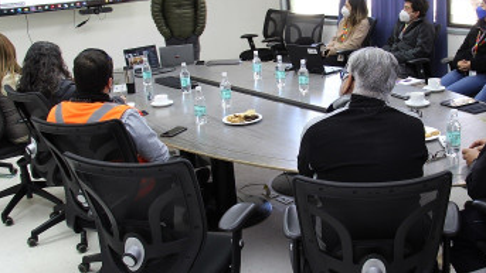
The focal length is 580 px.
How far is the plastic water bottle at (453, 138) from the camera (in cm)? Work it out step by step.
Edges: (453, 109), (453, 167)
Real size ≈ 26.7 cm
Size in pixels = 167 − 109 = 58 px
Depth = focal length × real size ÷ size in pixels = 580 × 26.7 ÷ 58 = 267.0 cm
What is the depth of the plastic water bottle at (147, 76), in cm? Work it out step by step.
Edges: (144, 56), (150, 101)
Real size ≈ 32.9 cm
Size in pixels = √((150 − 144)² + (101 − 56)²) = 45 px
Depth = focal length × real size ÷ size in pixels = 580 × 32.9 ÷ 45 = 424.0 cm
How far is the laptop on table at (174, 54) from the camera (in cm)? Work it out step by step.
Edges: (159, 57), (194, 53)
Real size ≈ 31.0 cm
Size in pixels = √((194 − 159)² + (57 − 53)²) = 35 px
Depth = focal length × real size ÷ size in pixels = 580 × 31.0 ÷ 35 = 513.7 cm
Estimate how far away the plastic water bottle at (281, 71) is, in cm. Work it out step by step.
Edges: (280, 55), (280, 88)
Real size ≈ 25.4 cm
Size in pixels = 88 − 55 = 33 px
Depth = focal length × real size ÷ size in pixels = 580 × 25.4 ÷ 33 = 446.4 cm
